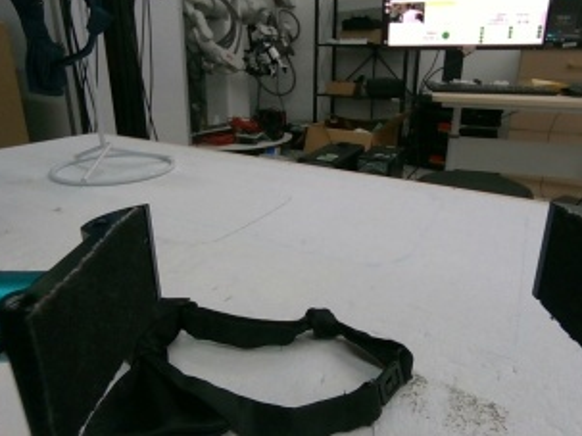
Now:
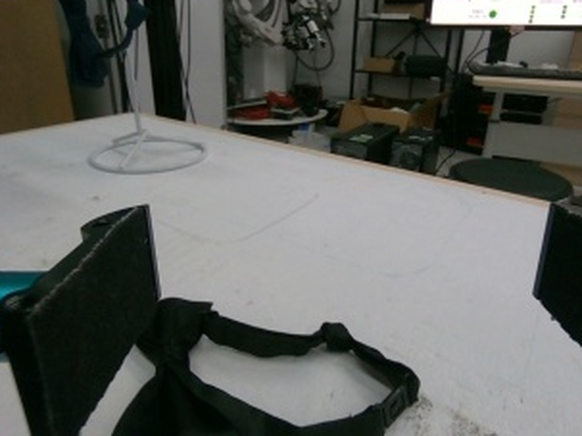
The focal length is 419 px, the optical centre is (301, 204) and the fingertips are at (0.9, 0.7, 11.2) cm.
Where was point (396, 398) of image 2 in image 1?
[391, 374]
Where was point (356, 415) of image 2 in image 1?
[351, 392]
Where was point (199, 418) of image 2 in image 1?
[181, 409]
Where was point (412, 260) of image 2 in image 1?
[391, 250]
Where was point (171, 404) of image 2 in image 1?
[151, 395]
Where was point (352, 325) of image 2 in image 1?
[338, 312]
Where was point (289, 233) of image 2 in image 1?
[264, 232]
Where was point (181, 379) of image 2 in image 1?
[160, 370]
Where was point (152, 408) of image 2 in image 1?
[130, 399]
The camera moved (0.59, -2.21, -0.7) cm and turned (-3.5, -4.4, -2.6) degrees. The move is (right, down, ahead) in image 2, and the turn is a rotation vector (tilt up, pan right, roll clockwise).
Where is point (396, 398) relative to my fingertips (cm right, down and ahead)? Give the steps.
Same point in image 1: (391, 374)
Lens distortion: small
With the camera's turn undone = (391, 374) rotated by (3.5, 4.4, 2.6) degrees = (416, 352)
Parallax in y = 352 - 398 = -46 px
Pixels from centre = 352 - 204 = 148 px
Depth = (focal length · move down - pixels from centre · move ahead) / parallax = (419 · (-2.21) - 148 · (-0.7)) / (-46) = (-925.99 - (-103.6)) / (-46) = -822.39 / (-46) = 17.9 cm
Right of the camera = (x - centre x) · depth / focal length = (396 - 301) · 17.9 / 419 = 4.1 cm
Down from the camera = (y - centre y) · depth / focal length = (398 - 204) · 17.9 / 419 = 8.3 cm
From the fingertips = (right, down, depth) - fingertips = (4.1, 8.3, 17.9) - (0.9, 0.7, 11.2) = (3.2, 7.6, 6.7) cm
Would the fingertips close on that exact spot? no
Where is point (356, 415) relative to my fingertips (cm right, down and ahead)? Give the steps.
Same point in image 1: (351, 392)
Lens distortion: small
With the camera's turn undone = (351, 392) rotated by (3.5, 4.4, 2.6) degrees = (374, 367)
Parallax in y = 367 - 415 = -48 px
Pixels from centre = 367 - 204 = 163 px
Depth = (focal length · move down - pixels from centre · move ahead) / parallax = (419 · (-2.21) - 163 · (-0.7)) / (-48) = (-925.99 - (-114.1)) / (-48) = -811.89 / (-48) = 16.9 cm
Right of the camera = (x - centre x) · depth / focal length = (356 - 301) · 16.9 / 419 = 2.2 cm
Down from the camera = (y - centre y) · depth / focal length = (415 - 204) · 16.9 / 419 = 8.5 cm
From the fingertips = (right, down, depth) - fingertips = (2.2, 8.5, 16.9) - (0.9, 0.7, 11.2) = (1.3, 7.8, 5.7) cm
Would the fingertips close on that exact spot? no
